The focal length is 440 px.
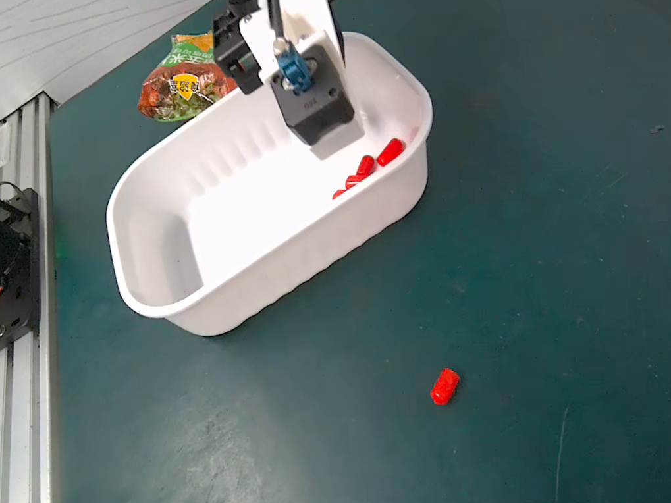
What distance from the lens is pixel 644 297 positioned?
10.91 inches

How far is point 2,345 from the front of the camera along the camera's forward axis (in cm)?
40.0

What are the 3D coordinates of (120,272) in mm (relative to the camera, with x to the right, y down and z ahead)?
(-162, 15, 321)

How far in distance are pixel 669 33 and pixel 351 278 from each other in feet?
1.001

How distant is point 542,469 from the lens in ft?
0.787

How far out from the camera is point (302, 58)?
250 millimetres

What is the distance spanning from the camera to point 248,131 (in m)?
0.409

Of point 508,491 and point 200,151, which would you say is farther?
point 200,151

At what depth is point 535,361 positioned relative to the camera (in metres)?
0.273

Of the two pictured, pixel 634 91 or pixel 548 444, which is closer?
pixel 548 444

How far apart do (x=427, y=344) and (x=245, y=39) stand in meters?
0.208

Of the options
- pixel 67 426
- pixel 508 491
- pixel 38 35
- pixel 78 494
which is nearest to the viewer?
pixel 508 491

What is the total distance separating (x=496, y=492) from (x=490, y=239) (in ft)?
0.517

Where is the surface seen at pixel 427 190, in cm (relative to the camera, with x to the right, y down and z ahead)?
(7.1, -4.3, 36.5)

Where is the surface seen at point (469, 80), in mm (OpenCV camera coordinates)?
(116, -138, 420)

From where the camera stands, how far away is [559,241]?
311 mm

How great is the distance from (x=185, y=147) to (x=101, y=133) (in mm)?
250

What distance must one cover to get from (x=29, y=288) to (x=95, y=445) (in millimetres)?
188

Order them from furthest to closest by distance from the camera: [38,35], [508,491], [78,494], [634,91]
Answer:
[38,35], [634,91], [78,494], [508,491]

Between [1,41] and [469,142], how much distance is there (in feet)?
2.110

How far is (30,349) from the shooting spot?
1.274 feet

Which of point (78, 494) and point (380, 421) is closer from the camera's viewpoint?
point (380, 421)

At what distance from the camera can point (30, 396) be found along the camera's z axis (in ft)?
1.185
